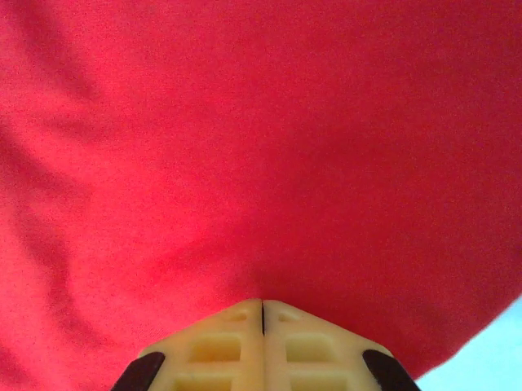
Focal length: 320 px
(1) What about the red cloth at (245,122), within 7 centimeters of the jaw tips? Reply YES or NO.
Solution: YES.
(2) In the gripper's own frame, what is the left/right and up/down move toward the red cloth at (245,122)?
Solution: 0.5 centimeters left; 5.3 centimeters up.
